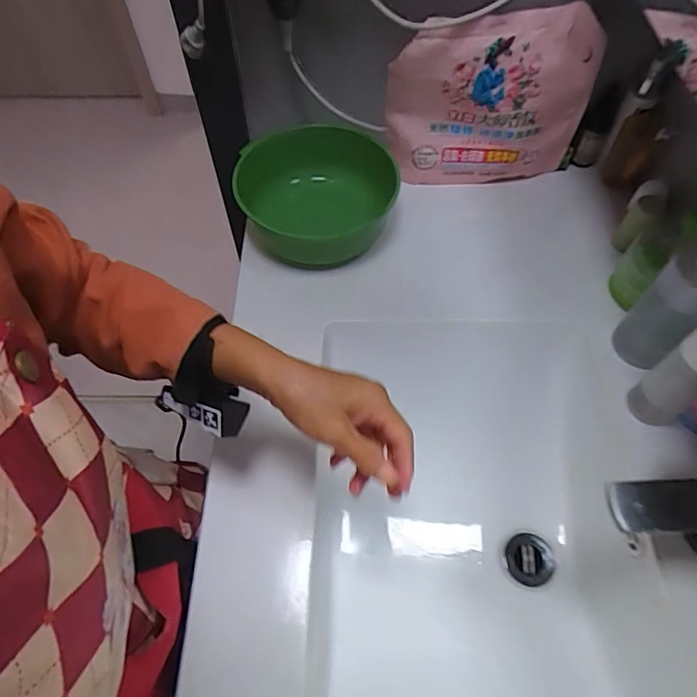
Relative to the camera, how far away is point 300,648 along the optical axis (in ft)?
1.435

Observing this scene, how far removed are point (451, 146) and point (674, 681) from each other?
2.027 feet

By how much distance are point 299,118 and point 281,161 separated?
0.060m

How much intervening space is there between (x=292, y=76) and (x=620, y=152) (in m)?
0.464

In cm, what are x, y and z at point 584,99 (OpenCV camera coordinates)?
(29.2, -30.9, 63.2)

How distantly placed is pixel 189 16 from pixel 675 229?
58.2cm

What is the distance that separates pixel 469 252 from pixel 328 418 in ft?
1.253

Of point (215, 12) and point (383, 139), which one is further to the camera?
point (383, 139)

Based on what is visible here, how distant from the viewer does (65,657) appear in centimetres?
22.6

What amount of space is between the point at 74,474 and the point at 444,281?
0.489m

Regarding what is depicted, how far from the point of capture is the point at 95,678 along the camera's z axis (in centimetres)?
25.1

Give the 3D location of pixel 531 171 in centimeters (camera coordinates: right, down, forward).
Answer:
(25.7, -24.9, 71.6)

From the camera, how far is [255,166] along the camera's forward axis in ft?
2.296

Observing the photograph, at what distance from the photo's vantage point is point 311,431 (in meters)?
0.361

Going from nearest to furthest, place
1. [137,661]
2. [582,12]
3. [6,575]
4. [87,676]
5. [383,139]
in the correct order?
[6,575]
[87,676]
[137,661]
[582,12]
[383,139]

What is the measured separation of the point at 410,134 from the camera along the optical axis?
25.67 inches

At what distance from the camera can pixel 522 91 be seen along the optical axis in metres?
0.598

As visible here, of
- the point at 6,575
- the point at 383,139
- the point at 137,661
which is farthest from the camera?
the point at 383,139

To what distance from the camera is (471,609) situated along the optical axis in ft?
1.828

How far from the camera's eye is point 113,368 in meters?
0.422

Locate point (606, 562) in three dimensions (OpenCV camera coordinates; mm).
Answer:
(277, 230, 548)

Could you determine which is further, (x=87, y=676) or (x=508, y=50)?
(x=508, y=50)

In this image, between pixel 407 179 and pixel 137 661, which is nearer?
pixel 137 661
